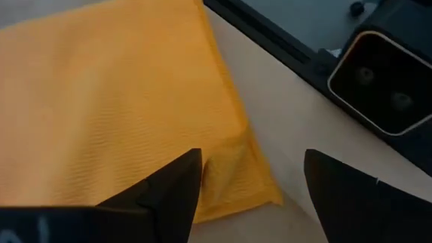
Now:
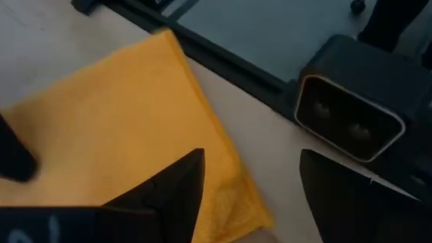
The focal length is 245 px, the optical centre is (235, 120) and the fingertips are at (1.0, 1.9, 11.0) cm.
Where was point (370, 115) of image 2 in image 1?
[423, 82]
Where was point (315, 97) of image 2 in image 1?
[362, 61]
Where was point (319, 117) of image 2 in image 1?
[358, 82]
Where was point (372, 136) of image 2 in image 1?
[414, 106]
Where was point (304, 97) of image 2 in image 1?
[348, 60]
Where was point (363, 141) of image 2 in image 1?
[400, 112]
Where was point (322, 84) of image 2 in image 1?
[378, 44]
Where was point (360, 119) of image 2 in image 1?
[408, 87]
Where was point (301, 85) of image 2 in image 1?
[352, 44]
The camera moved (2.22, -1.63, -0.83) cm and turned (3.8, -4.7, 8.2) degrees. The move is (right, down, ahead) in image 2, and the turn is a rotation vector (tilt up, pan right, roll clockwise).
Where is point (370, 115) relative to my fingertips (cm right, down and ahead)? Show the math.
Match in image 1: (423, 82)
Lens distortion: small
With the camera's turn undone = (423, 82) rotated by (-3.8, 4.7, -8.2) degrees = (448, 67)
Disparity in x = 448 - 370 = 78 px
Pixels from centre = 448 - 235 = 213 px
Depth = (focal length × move right - pixels from centre × move ahead) / disparity = (245 × 2.22 - 213 × (-0.83)) / 78 = (543.9 - (-176.79)) / 78 = 720.69 / 78 = 9.2 cm
Right of the camera = (x - centre x) × depth / focal length = (370 - 235) × 9.2 / 245 = 5.1 cm
Down from the camera = (y - centre y) × depth / focal length = (115 - 120) × 9.2 / 245 = -0.2 cm
Offset = (right, down, depth) - fingertips = (5.1, -0.2, 9.2) - (1.0, 1.9, 11.0) = (4.1, -2.1, -1.8) cm
Would the fingertips close on that exact spot? no
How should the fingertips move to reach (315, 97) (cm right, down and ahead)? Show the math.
Match in image 1: (362, 61)
Lens distortion: small
With the camera's turn undone = (362, 61) rotated by (-3.8, 4.7, -8.2) degrees = (377, 56)
Disparity in x = 377 - 315 = 62 px
Pixels from centre = 377 - 235 = 142 px
Depth = (focal length × move right - pixels from centre × move ahead) / disparity = (245 × 2.22 - 142 × (-0.83)) / 62 = (543.9 - (-117.86)) / 62 = 661.76 / 62 = 10.7 cm
Right of the camera = (x - centre x) × depth / focal length = (315 - 235) × 10.7 / 245 = 3.5 cm
Down from the camera = (y - centre y) × depth / focal length = (97 - 120) × 10.7 / 245 = -1.0 cm
Offset = (right, down, depth) - fingertips = (3.5, -1.0, 10.7) - (1.0, 1.9, 11.0) = (2.5, -2.9, -0.3) cm
Would the fingertips close on that exact spot? no
